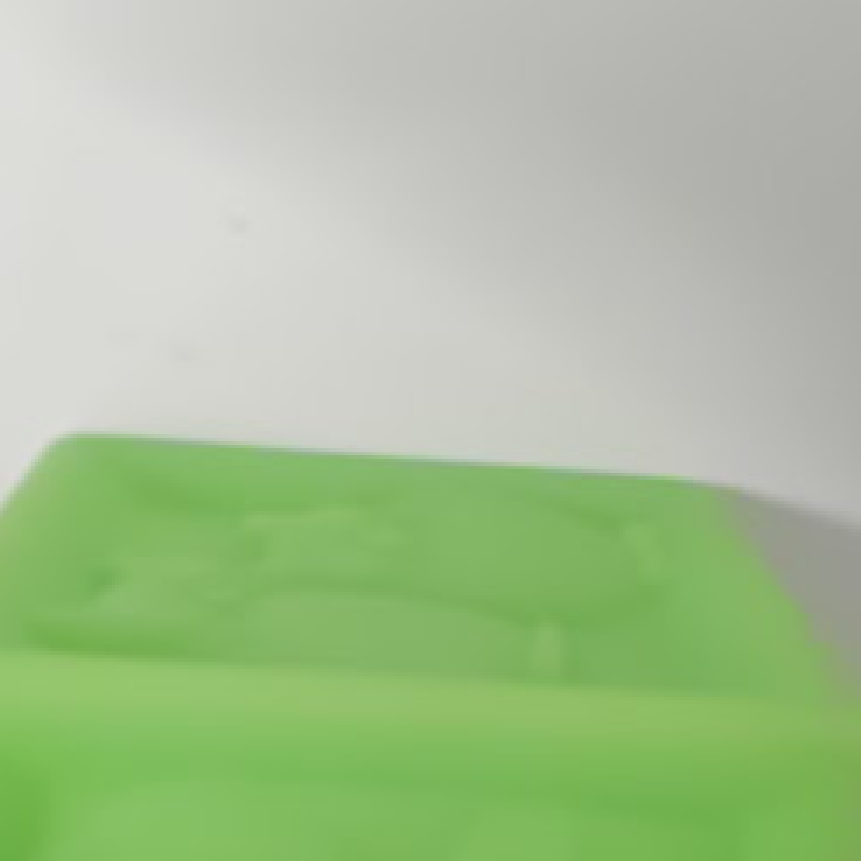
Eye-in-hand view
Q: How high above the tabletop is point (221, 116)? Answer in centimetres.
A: 0.0 centimeters.
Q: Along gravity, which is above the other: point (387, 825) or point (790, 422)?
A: Point (387, 825).
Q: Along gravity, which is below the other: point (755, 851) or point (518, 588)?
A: Point (518, 588).
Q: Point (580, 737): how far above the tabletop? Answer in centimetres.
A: 4.8 centimeters.
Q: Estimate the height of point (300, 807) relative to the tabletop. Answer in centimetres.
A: 4.9 centimeters.
